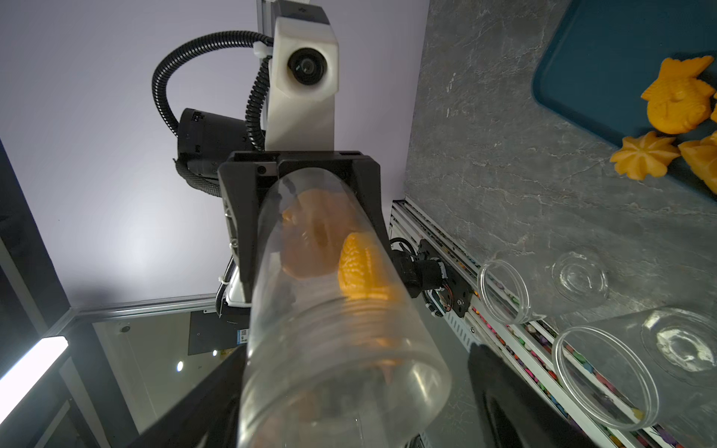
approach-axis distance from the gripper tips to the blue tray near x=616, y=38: 24.9 cm
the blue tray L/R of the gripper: right
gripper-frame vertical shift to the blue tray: up: 12.7 cm
